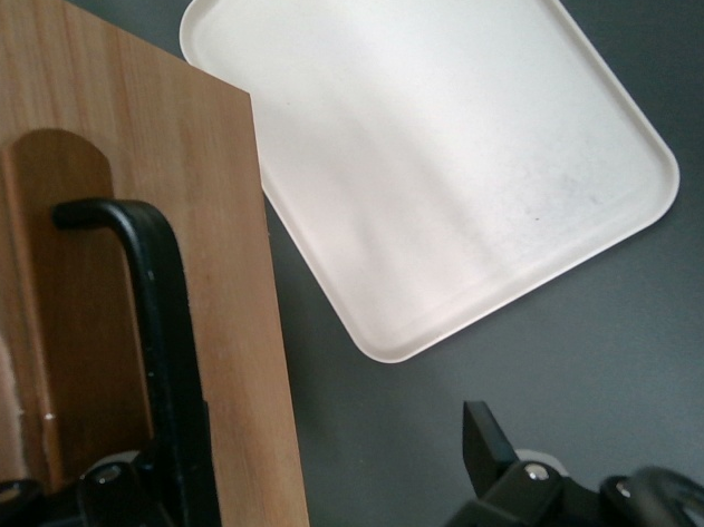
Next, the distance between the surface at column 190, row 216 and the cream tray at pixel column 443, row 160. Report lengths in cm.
22.8 centimeters

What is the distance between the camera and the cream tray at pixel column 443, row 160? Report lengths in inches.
13.5 inches

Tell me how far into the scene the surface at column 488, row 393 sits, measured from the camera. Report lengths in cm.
35.0 centimeters

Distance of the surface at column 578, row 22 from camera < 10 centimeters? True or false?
False

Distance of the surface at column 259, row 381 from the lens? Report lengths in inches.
7.7 inches

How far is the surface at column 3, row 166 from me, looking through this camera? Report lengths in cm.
11.8 centimeters

